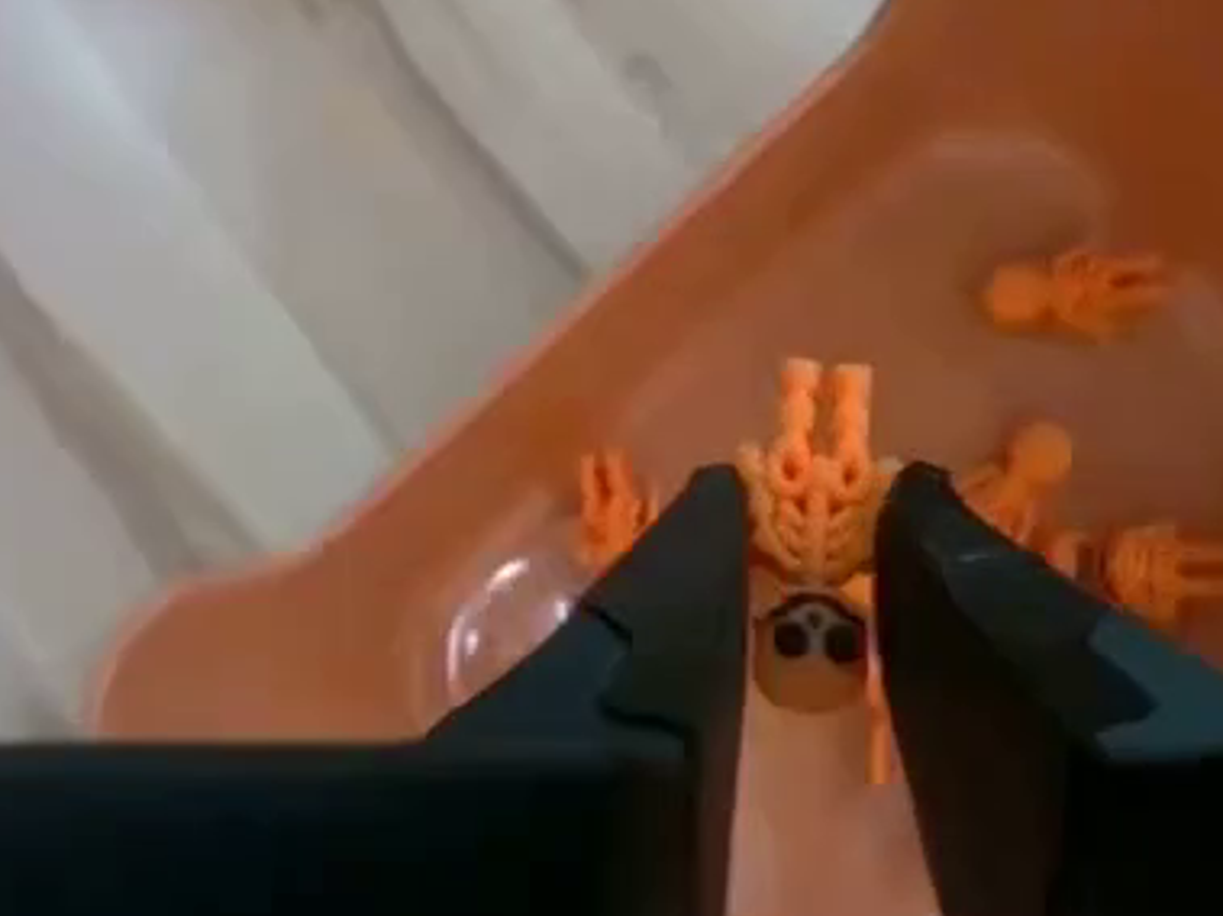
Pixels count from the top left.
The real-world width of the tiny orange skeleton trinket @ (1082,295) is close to 0.017 m.
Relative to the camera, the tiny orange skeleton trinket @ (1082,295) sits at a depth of 0.206 m.
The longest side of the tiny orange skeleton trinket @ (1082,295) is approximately 0.035 m.
